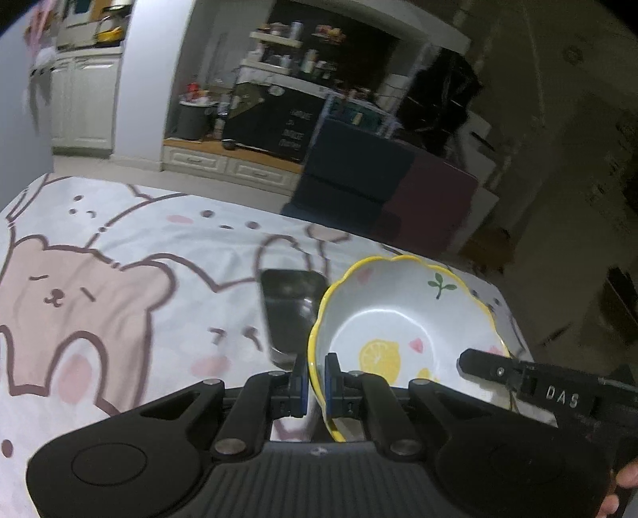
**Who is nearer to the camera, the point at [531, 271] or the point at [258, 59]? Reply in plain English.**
Looking at the point at [531, 271] and the point at [258, 59], the camera sits closer to the point at [258, 59].

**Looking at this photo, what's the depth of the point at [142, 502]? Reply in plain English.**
The distance between the lens and the point at [142, 502] is 4 cm.

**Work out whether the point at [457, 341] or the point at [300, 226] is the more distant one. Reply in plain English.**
Given the point at [457, 341] and the point at [300, 226], the farther one from the lens is the point at [300, 226].

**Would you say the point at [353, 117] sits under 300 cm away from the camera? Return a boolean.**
true

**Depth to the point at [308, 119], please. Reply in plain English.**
The range from the camera to the point at [308, 119] is 178 cm.

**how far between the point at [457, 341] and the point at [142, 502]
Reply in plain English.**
distance from the point at [457, 341] to the point at [142, 502] is roughly 22 cm

